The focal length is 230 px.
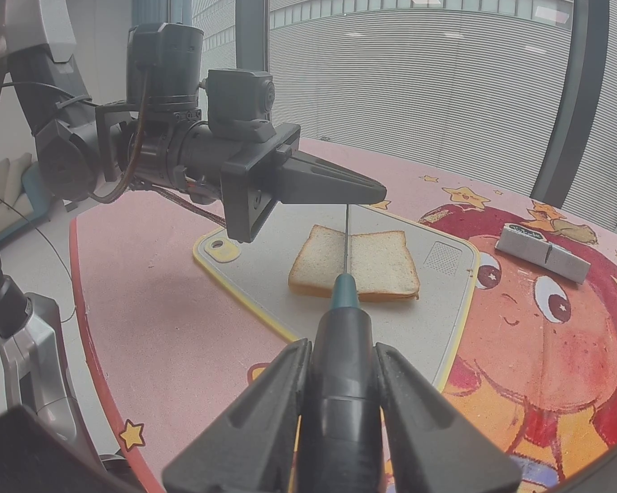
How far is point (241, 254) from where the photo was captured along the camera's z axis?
0.761 ft

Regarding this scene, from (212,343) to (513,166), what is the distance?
3.142 ft

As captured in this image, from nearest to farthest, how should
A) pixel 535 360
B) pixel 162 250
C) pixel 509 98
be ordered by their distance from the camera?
pixel 535 360, pixel 162 250, pixel 509 98

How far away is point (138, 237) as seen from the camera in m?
0.268

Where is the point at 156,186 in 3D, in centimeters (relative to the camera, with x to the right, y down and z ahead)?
(-12.7, -4.7, 17.4)

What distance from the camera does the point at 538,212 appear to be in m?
0.282

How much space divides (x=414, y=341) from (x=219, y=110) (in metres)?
0.202

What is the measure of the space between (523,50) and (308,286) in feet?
3.049

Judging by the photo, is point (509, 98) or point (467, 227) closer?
point (467, 227)

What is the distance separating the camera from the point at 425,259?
213 mm

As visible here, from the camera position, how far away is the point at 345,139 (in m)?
1.025

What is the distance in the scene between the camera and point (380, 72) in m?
0.751

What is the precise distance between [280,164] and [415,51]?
0.895 meters

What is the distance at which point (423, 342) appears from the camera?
0.146 m

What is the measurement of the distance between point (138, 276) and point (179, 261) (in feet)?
0.148

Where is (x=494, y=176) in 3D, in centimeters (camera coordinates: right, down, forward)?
(66.3, -24.2, 65.3)

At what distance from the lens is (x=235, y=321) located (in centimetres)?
17.4

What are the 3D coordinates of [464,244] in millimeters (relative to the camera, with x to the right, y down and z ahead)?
(175, 1, 227)

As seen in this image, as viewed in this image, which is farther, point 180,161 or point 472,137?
point 472,137

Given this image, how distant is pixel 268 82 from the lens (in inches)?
4.95

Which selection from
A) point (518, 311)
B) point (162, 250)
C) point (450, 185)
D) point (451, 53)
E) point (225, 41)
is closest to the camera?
point (518, 311)

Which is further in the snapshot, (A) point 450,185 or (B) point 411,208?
(A) point 450,185

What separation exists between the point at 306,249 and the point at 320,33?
1.140 meters
